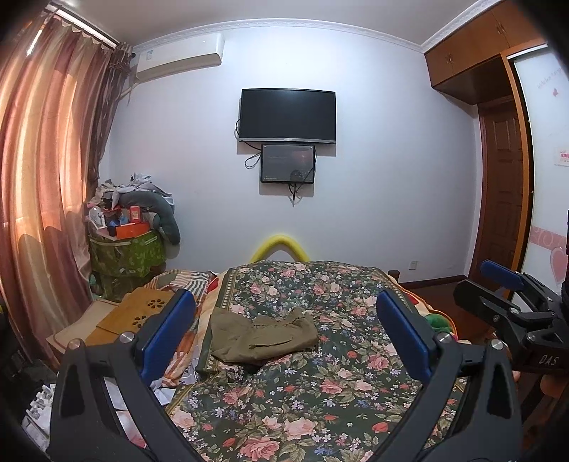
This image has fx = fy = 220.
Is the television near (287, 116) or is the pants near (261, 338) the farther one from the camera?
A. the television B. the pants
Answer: A
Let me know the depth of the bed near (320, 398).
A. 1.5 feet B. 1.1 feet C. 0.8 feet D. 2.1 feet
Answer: B
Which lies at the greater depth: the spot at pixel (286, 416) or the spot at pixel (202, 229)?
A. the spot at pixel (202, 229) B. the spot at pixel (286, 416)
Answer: A
